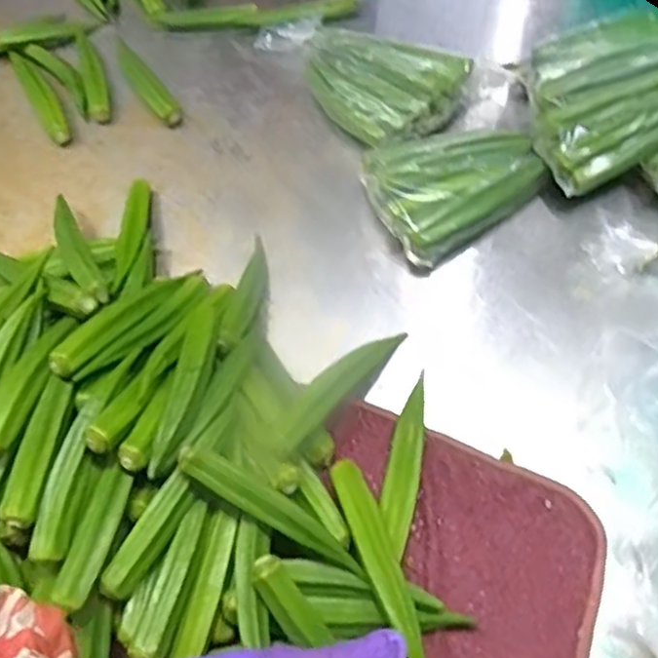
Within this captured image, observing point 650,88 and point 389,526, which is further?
point 650,88

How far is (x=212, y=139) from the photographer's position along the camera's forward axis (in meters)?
0.663

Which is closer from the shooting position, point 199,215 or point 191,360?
point 191,360

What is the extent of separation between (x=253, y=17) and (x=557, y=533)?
1.914 ft

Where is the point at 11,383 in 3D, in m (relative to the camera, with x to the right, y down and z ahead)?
(-0.216, 0.037, 0.457)

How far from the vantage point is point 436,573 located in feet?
1.471

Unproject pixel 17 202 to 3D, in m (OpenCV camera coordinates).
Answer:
(-0.295, -0.120, 0.636)

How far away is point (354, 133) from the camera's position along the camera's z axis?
2.042 ft

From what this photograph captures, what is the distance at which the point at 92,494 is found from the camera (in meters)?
0.425

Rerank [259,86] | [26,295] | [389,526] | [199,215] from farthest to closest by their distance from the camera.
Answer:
[259,86], [199,215], [26,295], [389,526]

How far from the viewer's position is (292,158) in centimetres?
63.8

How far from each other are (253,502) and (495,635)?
0.586 ft

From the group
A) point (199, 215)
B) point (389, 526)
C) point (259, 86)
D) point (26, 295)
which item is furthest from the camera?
point (259, 86)

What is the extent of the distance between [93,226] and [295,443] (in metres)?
0.318

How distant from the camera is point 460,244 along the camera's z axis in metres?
0.557

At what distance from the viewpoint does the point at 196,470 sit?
1.355ft

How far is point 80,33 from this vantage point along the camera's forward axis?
0.736m

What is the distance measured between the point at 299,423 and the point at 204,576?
113 mm

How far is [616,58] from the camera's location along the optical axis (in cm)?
54.4

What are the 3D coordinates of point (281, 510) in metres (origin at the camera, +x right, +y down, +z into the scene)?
(-0.030, 0.115, 0.424)

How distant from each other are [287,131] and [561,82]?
0.255 meters

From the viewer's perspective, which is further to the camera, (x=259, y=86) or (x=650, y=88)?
(x=259, y=86)

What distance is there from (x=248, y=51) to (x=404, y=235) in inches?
12.00
